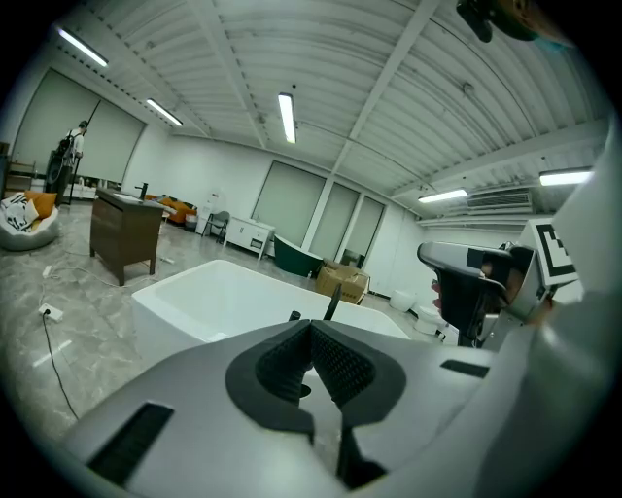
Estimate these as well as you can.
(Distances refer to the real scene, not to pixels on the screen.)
(1) need distance the point at x=346, y=284 to the point at x=232, y=309
Round it.
Solution: about 2.0m
(2) Of the two, the point at x=358, y=172 and the point at x=346, y=284, which is closest to the camera?
Solution: the point at x=346, y=284
(3) What is the depth value of the point at x=282, y=242? Round it.
Solution: about 3.2m
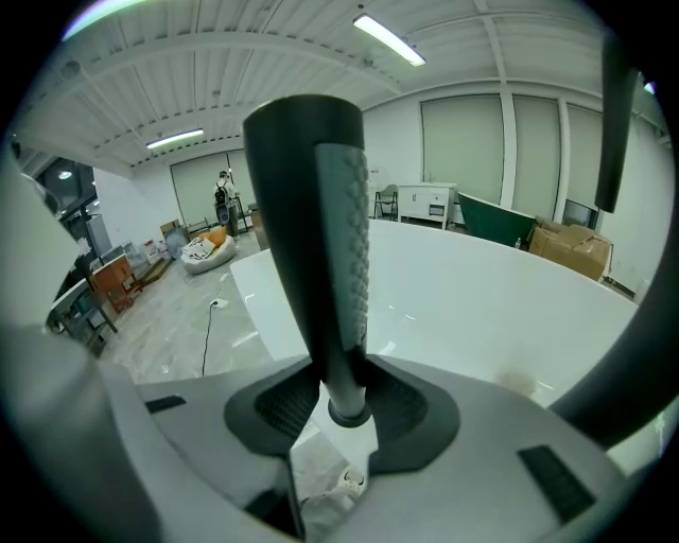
(4) need distance the point at x=218, y=147 to the point at x=410, y=160
Round it.
Solution: about 5.1m
(5) Of the two, the point at x=427, y=267 and the point at x=439, y=213, which is closest to the camera?
Solution: the point at x=427, y=267
(6) What is the depth value of the point at x=214, y=216? Round it.
Solution: about 3.9m
